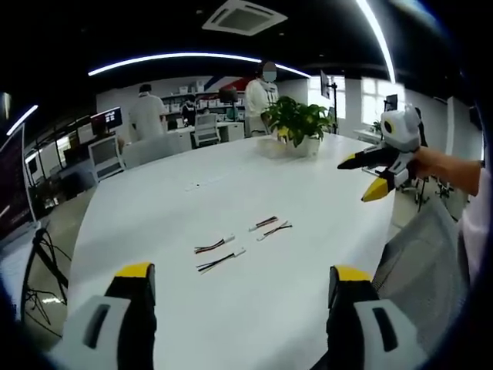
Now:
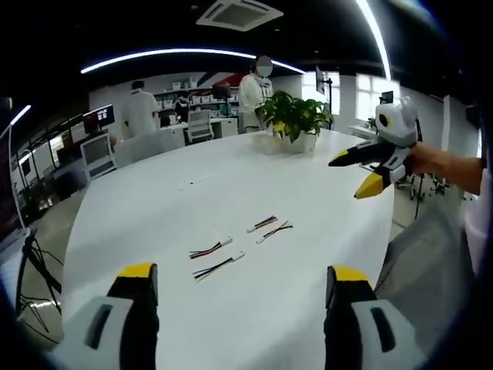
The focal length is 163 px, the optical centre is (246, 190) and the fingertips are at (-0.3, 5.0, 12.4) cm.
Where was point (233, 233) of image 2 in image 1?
[236, 231]
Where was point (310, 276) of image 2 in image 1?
[311, 275]
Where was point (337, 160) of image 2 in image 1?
[344, 164]
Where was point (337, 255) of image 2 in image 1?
[339, 256]
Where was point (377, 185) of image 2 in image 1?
[382, 189]
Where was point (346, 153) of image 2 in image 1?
[353, 157]
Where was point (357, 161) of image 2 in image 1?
[364, 165]
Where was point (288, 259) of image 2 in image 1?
[287, 256]
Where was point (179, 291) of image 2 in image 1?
[183, 283]
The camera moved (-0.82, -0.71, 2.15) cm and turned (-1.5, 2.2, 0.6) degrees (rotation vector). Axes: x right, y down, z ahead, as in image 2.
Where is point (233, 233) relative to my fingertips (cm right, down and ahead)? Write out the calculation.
Same point in image 1: (236, 231)
Lens distortion: small
With the camera's turn undone = (236, 231) rotated by (1.5, -2.2, -0.6) degrees = (230, 227)
Disparity in y = 227 - 233 = -6 px, too small to triangulate
Depth ~ 33.6 cm
Right of the camera ~ -2.6 cm
Down from the camera ~ 9.0 cm
Offset = (right, down, depth) - fingertips = (-2.6, 9.0, 33.6) - (-0.3, 5.0, 12.4) = (-2.3, 4.0, 21.2) cm
Between the fingers? no
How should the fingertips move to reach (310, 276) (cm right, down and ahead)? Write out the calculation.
Same point in image 1: (311, 275)
Lens distortion: too large to triangulate
Depth ~ 23.1 cm
Right of the camera ~ 10.7 cm
Down from the camera ~ 14.4 cm
Offset = (right, down, depth) - fingertips = (10.7, 14.4, 23.1) - (-0.3, 5.0, 12.4) = (11.0, 9.4, 10.7) cm
Between the fingers? no
